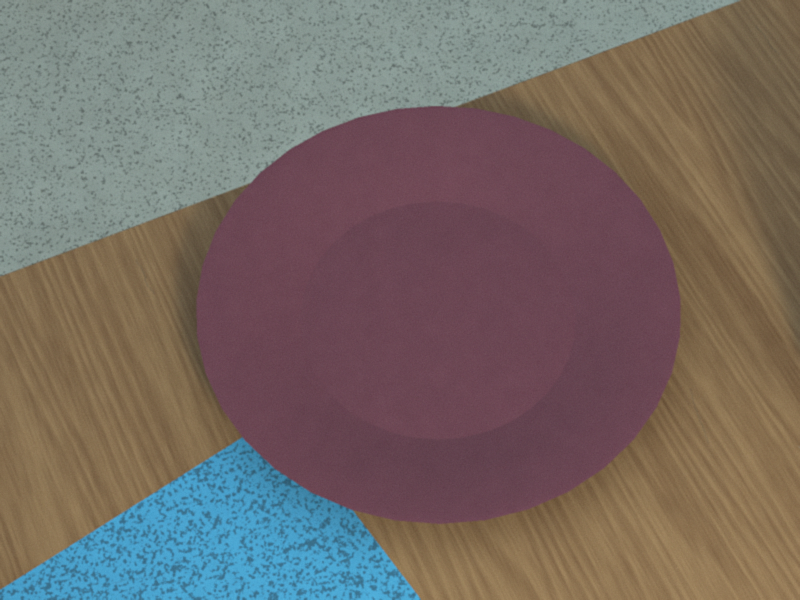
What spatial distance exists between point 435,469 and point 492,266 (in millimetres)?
130

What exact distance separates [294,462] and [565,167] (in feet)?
0.769

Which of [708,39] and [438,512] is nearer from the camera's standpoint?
[438,512]

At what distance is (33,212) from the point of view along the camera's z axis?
213.2 cm

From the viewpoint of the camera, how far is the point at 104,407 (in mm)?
931

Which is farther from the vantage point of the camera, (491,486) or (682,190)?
(682,190)

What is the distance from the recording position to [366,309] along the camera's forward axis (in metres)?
0.955

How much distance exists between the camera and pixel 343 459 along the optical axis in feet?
2.951

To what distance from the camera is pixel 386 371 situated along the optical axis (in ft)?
3.069

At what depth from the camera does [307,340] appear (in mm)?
946

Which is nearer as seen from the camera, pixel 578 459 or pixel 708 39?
pixel 578 459

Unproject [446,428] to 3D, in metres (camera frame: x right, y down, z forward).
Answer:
(0.024, 0.067, 0.918)

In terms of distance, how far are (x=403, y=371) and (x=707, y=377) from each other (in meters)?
0.162

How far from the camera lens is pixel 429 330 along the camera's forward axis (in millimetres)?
948

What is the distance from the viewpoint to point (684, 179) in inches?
39.41

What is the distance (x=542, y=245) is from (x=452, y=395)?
0.107 metres

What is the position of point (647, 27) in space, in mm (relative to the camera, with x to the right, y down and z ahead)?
(320, -352, 2266)
